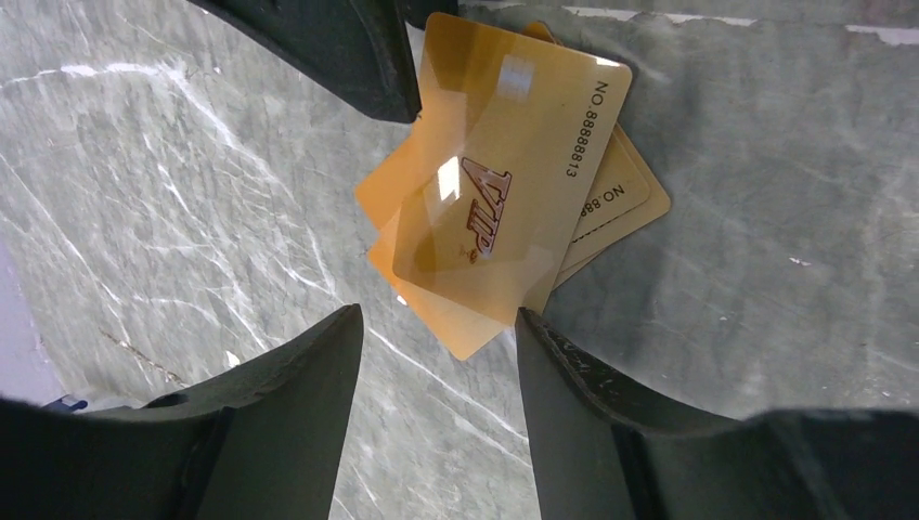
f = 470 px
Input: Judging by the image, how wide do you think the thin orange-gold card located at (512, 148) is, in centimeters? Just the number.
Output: 5.2
